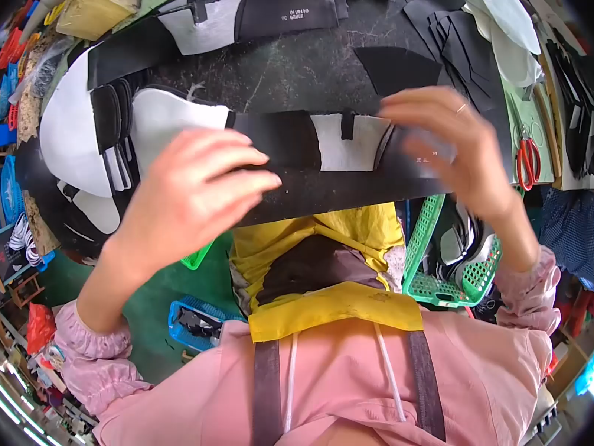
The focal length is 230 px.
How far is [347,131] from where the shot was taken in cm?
22.8

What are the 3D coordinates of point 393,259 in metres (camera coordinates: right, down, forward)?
(0.184, 0.067, 0.401)

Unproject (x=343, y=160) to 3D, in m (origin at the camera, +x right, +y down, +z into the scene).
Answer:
(0.050, -0.067, 0.237)

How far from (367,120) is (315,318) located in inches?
8.18

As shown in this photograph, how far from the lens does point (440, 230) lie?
1.742ft

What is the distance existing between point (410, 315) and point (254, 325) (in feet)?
0.57

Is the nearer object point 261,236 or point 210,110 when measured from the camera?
point 210,110

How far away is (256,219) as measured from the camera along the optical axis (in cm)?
26.6

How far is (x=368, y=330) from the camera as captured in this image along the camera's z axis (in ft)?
0.73

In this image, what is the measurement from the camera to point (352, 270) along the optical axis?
1.173 ft

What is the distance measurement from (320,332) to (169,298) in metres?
1.43

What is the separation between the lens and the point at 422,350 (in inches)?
6.95

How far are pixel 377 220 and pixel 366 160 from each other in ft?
0.48

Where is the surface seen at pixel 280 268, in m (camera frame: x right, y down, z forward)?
(-0.028, 0.078, 0.385)

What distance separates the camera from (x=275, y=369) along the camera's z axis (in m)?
0.17

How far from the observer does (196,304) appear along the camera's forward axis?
116.5 cm

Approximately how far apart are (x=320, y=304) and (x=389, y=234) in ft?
0.70

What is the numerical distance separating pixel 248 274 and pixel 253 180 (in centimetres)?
26.8

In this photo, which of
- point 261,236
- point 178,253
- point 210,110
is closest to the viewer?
point 178,253

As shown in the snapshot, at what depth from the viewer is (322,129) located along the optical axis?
0.720 feet

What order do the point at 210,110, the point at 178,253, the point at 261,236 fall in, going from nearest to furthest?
the point at 178,253 < the point at 210,110 < the point at 261,236
